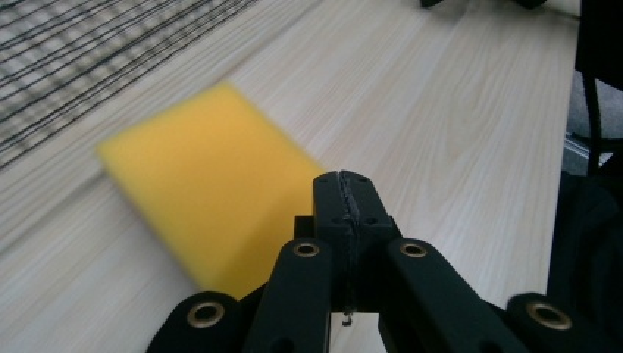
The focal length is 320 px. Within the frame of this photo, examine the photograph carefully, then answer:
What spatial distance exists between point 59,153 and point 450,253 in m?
0.206

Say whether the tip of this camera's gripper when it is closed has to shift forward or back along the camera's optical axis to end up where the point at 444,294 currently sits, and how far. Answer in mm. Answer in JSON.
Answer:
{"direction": "back", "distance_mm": 57}

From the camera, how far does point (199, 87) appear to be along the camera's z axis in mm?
197

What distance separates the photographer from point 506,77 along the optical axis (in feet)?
0.851

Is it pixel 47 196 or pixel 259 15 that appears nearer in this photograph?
pixel 47 196

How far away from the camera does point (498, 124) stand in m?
0.228

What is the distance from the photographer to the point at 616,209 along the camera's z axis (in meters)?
0.274

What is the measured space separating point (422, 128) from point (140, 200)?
17.1 centimetres

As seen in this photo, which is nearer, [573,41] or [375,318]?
[375,318]

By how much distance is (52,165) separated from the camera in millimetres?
154

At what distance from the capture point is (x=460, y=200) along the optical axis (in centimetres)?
18.7

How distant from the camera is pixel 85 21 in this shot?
209 millimetres

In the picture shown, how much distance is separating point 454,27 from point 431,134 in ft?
0.456

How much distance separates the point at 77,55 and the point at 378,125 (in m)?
0.191

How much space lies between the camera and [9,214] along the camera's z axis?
14.0cm

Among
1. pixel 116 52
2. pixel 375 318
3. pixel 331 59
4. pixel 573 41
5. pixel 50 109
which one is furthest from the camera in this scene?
pixel 573 41

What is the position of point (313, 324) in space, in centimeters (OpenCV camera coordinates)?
(0.0, 2.4, 5.1)

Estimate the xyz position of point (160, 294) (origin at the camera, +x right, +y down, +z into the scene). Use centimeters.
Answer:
(-6.4, 5.0, 13.4)

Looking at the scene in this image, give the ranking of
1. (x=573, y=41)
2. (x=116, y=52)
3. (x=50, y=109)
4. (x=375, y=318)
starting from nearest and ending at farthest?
(x=375, y=318) < (x=50, y=109) < (x=116, y=52) < (x=573, y=41)

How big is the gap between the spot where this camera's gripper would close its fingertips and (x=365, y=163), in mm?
80

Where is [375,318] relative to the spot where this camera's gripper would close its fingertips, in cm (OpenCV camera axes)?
(1.8, 5.3, 2.3)

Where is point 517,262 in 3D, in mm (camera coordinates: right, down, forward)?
(112, 47, 172)

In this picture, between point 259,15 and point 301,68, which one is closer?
point 301,68

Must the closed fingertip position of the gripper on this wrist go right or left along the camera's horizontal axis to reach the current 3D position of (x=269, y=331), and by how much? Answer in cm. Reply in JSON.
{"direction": "left", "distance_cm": 1.6}

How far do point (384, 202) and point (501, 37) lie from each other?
0.740 feet

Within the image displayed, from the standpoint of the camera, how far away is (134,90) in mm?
187

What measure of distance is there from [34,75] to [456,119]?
0.863 feet
